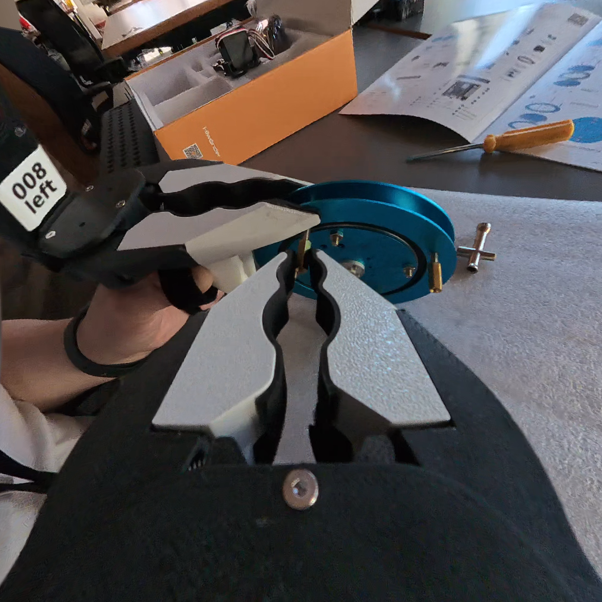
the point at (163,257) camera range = 14.4 cm
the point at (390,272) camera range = 18.3 cm
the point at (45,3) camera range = 214.3 cm
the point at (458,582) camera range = 4.3 cm
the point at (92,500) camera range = 5.6 cm
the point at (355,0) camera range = 34.8 cm
